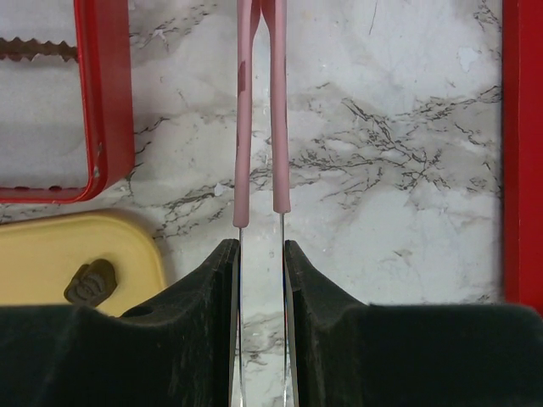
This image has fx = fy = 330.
1. How far into the scene is pixel (450, 90), counting from the camera? Report lengths in inches. Return JSON.
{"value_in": 8.4}
2. What's the straight distance from pixel (494, 253) over to pixel (277, 319)? Report lengths in inches. Return JSON.
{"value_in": 6.8}
3. How long would a straight line from pixel (383, 214) to pixel (96, 300) be? Report lengths in inches. Return JSON.
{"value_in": 7.4}
